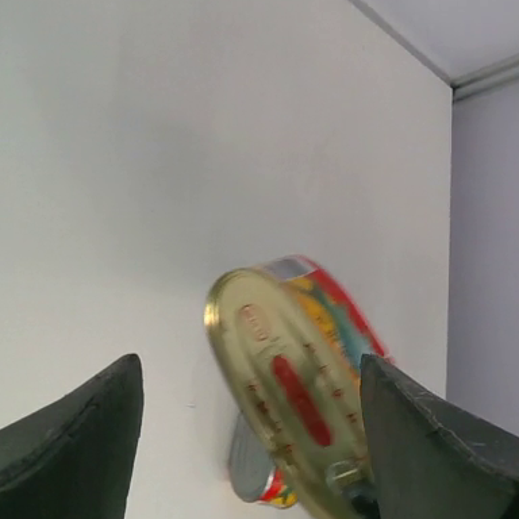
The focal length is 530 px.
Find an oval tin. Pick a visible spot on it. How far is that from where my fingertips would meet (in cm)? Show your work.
Where the fingertips would meet: pixel (250, 370), depth ≈ 14.9 cm
Oval tin: pixel (291, 337), depth ≈ 24.6 cm
Forward = object depth - fingertip depth = 24.6 - 14.9 = 9.7 cm
Right of the fingertips ≈ 1.8 cm
Down from the fingertips ≈ -0.4 cm
Straight-line distance = √(forward² + right² + down²) = √(9.7² + 1.8² + (-0.4)²) = 9.9 cm
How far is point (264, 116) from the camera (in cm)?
56.1
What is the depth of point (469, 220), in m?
0.84
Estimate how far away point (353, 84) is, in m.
0.67
